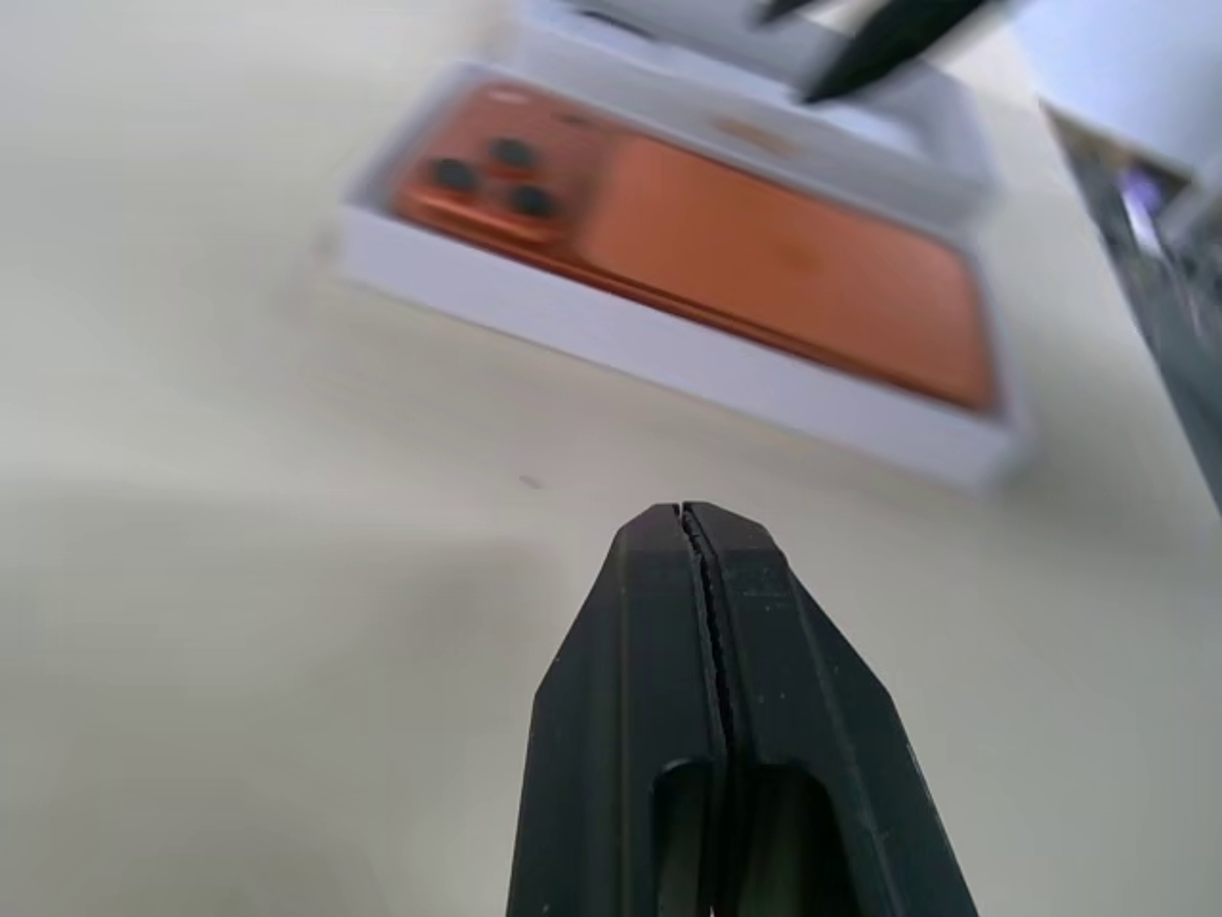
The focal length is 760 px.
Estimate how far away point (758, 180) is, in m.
0.217
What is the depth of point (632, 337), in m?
0.176
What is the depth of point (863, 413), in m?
0.182
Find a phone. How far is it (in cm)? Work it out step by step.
Pixel: (524, 172)
Opposite edges: (429, 139), (986, 334)
Apparent span = √((986 − 429)² + (334 − 139)²) = 590 px
True span ≈ 15.4 cm
Depth = focal length × true span / apparent span = 760 × 15.4 / 590 = 19.8 cm
